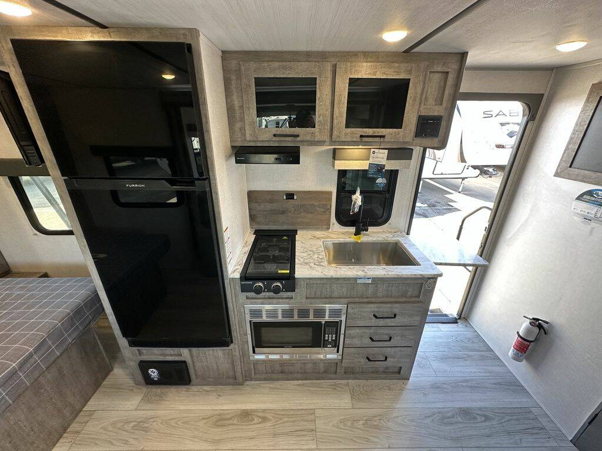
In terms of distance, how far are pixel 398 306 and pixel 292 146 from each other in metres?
1.38

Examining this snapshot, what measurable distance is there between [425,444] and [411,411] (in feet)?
0.65

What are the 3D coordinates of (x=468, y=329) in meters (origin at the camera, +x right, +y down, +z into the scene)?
(1.78, 1.11, 2.48)

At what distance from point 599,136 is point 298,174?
1987 mm

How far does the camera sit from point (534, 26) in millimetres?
1023

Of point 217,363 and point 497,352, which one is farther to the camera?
point 497,352

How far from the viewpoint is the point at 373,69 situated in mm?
1430

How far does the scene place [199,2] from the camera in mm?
847

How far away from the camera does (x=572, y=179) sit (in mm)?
1595

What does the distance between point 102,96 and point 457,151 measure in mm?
3923

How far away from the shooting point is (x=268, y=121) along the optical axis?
1.54 m

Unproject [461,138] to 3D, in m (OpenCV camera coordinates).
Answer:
(2.26, -1.22, 3.29)

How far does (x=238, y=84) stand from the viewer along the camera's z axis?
145 centimetres

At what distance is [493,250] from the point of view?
7.35ft

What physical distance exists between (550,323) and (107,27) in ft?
10.7

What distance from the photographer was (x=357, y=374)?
1.93m

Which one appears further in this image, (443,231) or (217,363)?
(443,231)

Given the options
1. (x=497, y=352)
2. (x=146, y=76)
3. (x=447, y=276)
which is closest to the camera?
(x=146, y=76)

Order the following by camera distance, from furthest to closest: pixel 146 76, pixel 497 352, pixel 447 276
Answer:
pixel 447 276 → pixel 497 352 → pixel 146 76

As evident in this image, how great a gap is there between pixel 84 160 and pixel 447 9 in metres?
1.77

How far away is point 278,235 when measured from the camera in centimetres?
213

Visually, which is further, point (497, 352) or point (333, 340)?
point (497, 352)

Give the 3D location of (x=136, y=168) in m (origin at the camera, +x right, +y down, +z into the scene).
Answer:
(-0.85, -0.29, 1.20)
